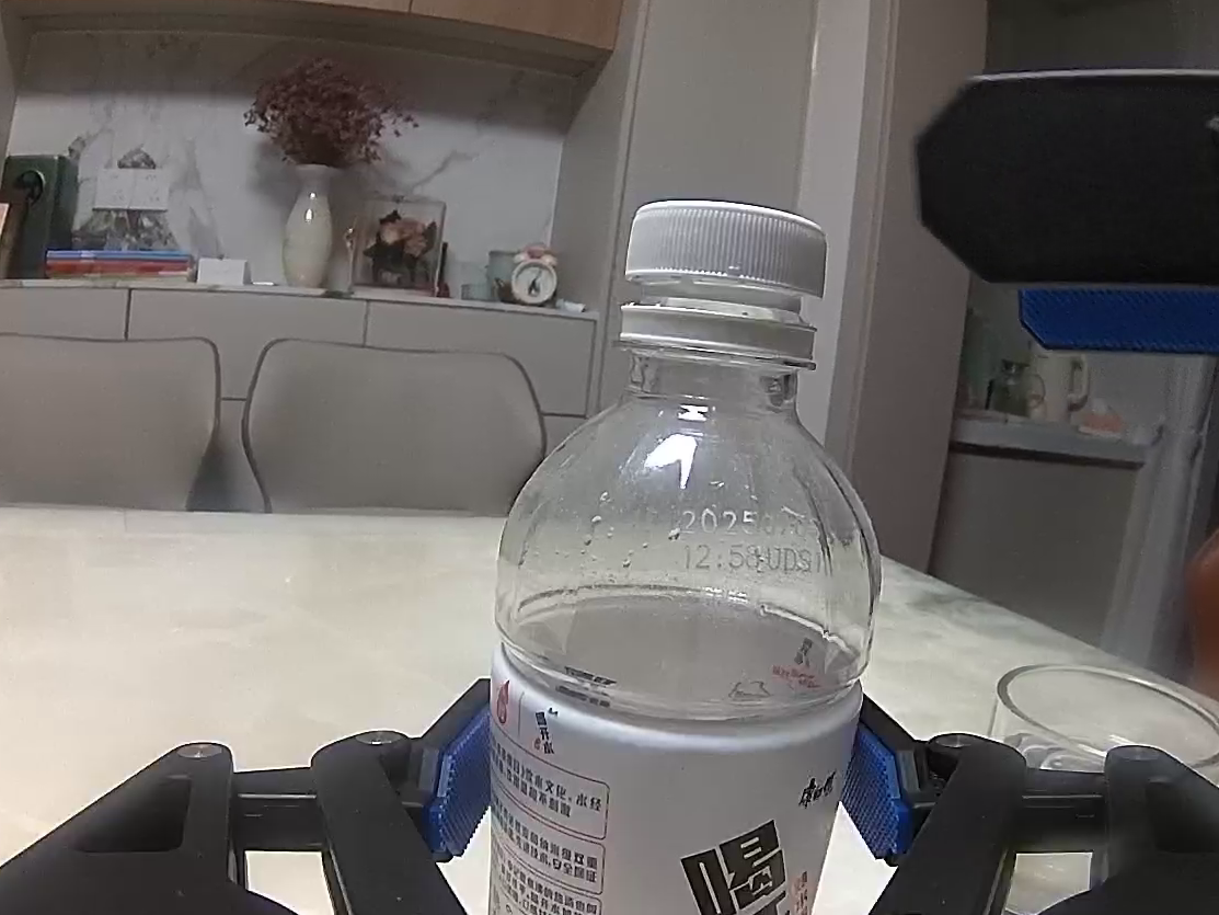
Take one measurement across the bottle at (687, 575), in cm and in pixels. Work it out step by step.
True size ≈ 5.3 cm
Opposite edges: (496, 568), (879, 582)
Size in the image = √((879 − 496)² + (582 − 568)²) = 383 px
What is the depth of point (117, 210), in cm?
131.1
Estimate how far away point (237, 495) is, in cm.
120.4
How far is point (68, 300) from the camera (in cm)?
103.6
